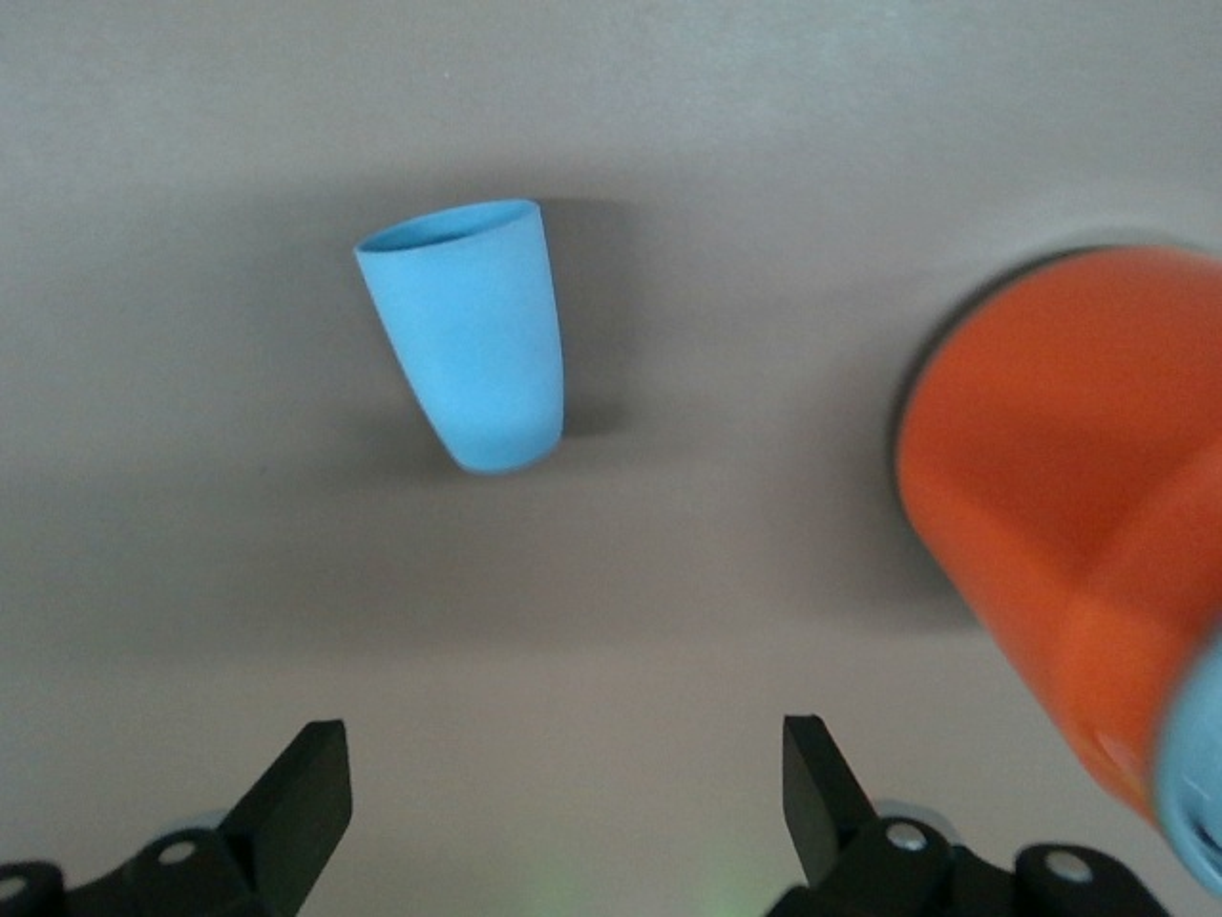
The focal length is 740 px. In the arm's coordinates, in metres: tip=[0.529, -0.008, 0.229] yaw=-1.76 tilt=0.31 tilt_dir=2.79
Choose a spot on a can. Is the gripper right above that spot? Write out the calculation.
Can: pixel (1068, 554)
Where the gripper would land: (611, 400)
Offset right in the image ≈ 0.150 m
Offset up in the image ≈ -0.001 m
Image right, in the arm's axes = (cos(yaw), sin(yaw)) = (cos(-1.76), sin(-1.76)) = (-0.188, -0.982)
Image up, in the arm's axes = (-sin(yaw), cos(yaw)) = (0.982, -0.188)
Move = offset right · image right + offset up · image up = 0.150 · (-0.188, -0.982) + (-0.001) · (0.982, -0.188) = (-0.029, -0.147) m
New position = tip + move = (0.529, -0.008) + (-0.029, -0.147) = (0.500, -0.155) m
Distance to move = √((-0.029)² + (-0.147)²) = 0.150 m
Lined up (within 0.02 m)? 0.150 ≥ 0.02, so no
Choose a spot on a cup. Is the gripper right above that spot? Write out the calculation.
Cup: pixel (468, 331)
Where the gripper would land: (611, 400)
Offset right in the image ≈ -0.056 m
Offset up in the image ≈ 0.046 m
Image right, in the arm's axes = (cos(yaw), sin(yaw)) = (cos(-1.76), sin(-1.76)) = (-0.188, -0.982)
Image up, in the arm's axes = (-sin(yaw), cos(yaw)) = (0.982, -0.188)
Move = offset right · image right + offset up · image up = -0.056 · (-0.188, -0.982) + 0.046 · (0.982, -0.188) = (0.056, 0.046) m
New position = tip + move = (0.529, -0.008) + (0.056, 0.046) = (0.585, 0.038) m
Distance to move = √(0.056² + 0.046²) = 0.072 m
Lined up (within 0.02 m)? 0.072 ≥ 0.02, so no
